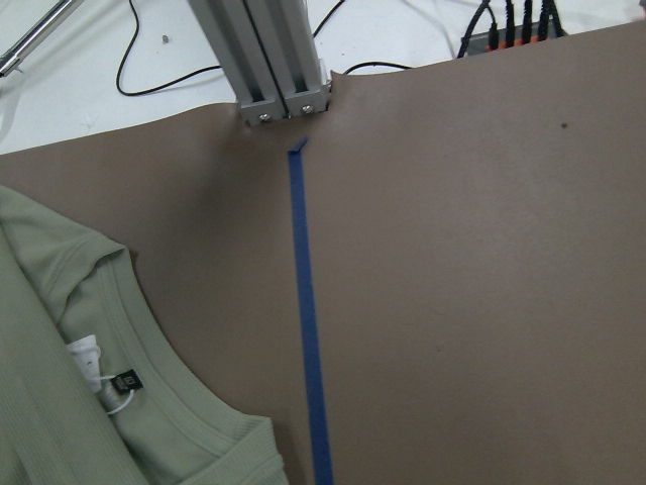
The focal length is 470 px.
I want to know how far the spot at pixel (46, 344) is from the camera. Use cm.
31.5 centimetres
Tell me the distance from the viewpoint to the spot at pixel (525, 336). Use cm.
26.2 centimetres
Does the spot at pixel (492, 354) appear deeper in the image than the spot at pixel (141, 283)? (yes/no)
no
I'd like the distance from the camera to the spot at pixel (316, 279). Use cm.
30.0 centimetres
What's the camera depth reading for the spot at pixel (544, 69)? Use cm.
33.8 centimetres
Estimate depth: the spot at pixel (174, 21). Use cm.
60.7 centimetres
